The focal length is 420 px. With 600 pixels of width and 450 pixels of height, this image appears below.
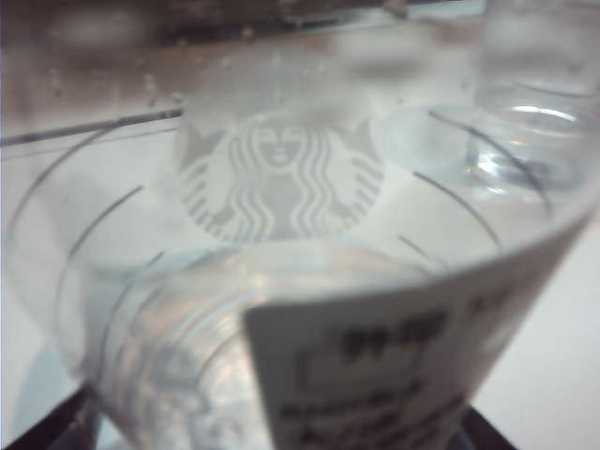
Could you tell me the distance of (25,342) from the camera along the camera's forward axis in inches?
5.57

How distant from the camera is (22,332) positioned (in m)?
0.145

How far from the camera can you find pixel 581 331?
0.487 ft

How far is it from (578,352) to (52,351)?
173mm

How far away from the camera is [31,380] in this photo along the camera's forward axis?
13.0 cm

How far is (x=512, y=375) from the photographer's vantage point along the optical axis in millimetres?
134

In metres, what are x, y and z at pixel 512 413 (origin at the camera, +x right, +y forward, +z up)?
(0.059, 0.124, -0.054)

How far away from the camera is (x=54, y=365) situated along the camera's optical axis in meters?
0.135

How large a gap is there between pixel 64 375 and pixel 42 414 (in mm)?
13

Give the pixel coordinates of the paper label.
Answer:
(394, 366)

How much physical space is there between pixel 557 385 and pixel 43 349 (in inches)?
6.43

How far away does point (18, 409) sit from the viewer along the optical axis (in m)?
0.123

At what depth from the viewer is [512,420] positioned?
122mm

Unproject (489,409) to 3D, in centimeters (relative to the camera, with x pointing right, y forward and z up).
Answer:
(5.3, 12.5, -5.4)

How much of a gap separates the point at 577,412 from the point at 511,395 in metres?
0.018

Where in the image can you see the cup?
(309, 281)
